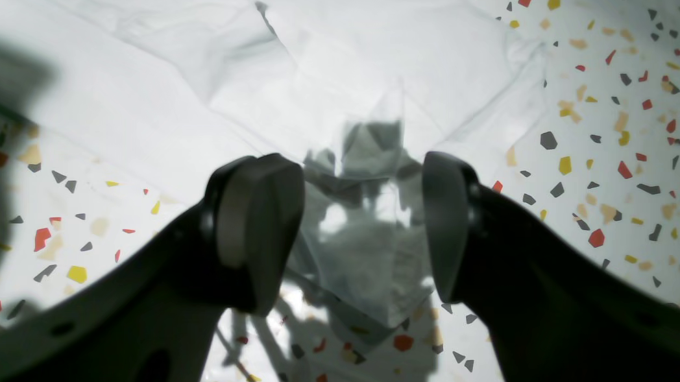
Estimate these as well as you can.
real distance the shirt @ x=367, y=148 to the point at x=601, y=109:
21cm
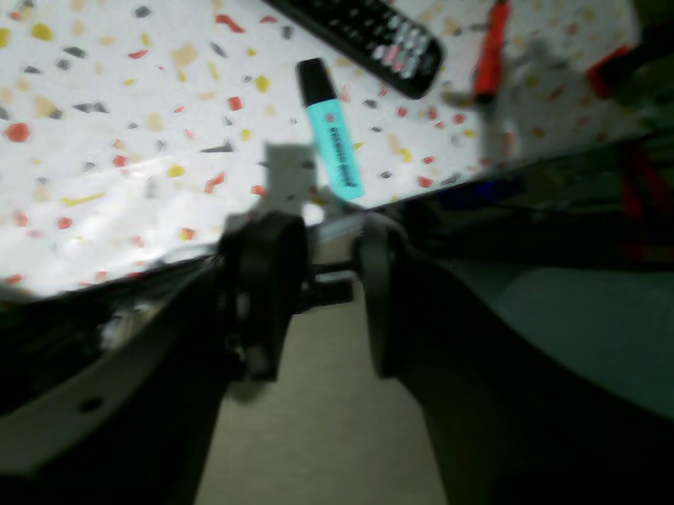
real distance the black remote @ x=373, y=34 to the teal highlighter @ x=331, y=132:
8cm
